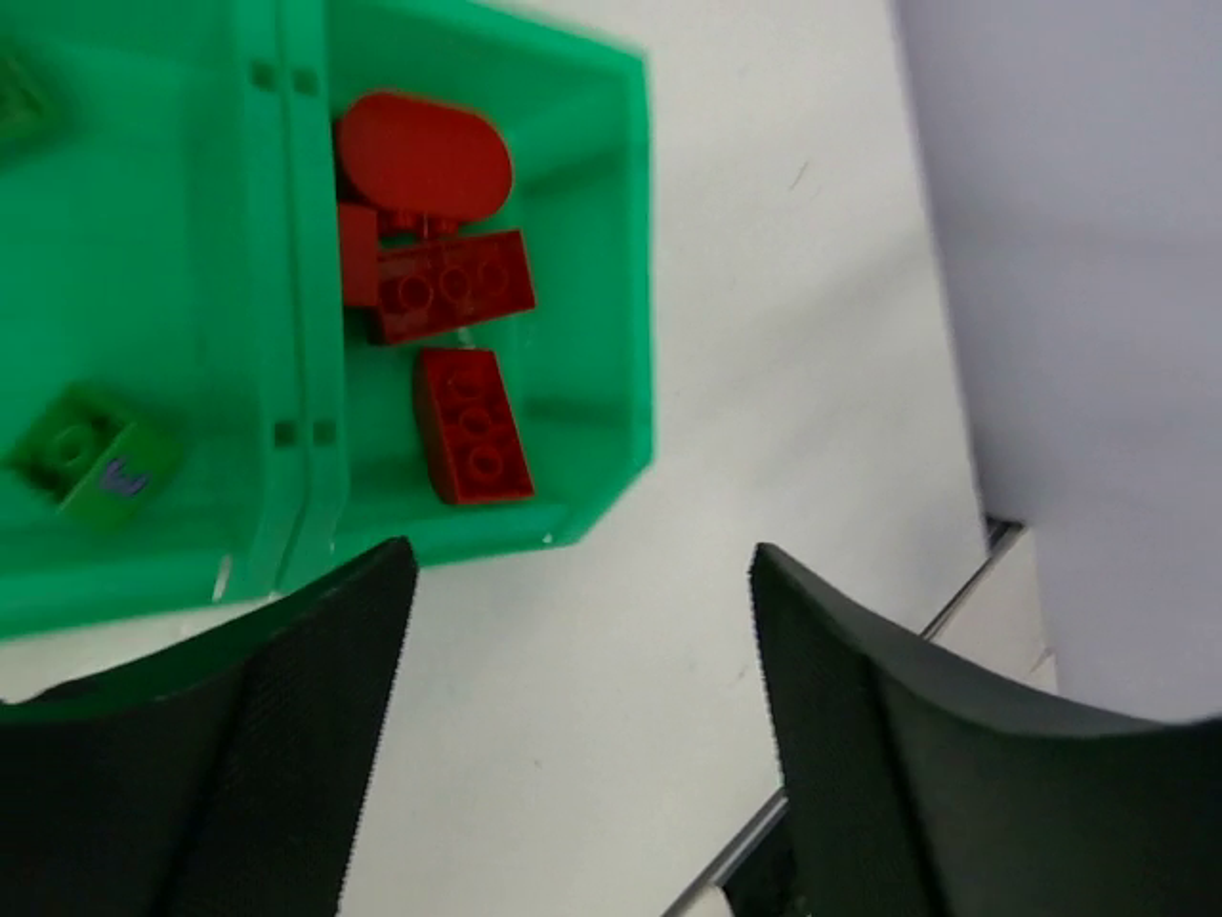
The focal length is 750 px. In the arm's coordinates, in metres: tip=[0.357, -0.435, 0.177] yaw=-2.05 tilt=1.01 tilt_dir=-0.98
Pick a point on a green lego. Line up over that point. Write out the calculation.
Green lego: pixel (90, 453)
Where the gripper would land: (358, 499)
Gap right in the picture ≈ -0.076 m
Gap up in the picture ≈ 0.016 m
Picture right, in the arm's axes = (cos(yaw), sin(yaw)) = (cos(-2.05), sin(-2.05)) = (-0.461, -0.887)
Picture up, in the arm's axes = (-sin(yaw), cos(yaw)) = (0.887, -0.461)
Move = gap right × picture right + gap up × picture up = -0.076 × (-0.461, -0.887) + 0.016 × (0.887, -0.461) = (0.049, 0.060) m
Goal = tip + move = (0.357, -0.435) + (0.049, 0.060) = (0.406, -0.375) m
Length of the move = √(0.049² + 0.060²) = 0.077 m
Lined up to begin with (within 0.02 m)? 0.077 ≥ 0.02, so no
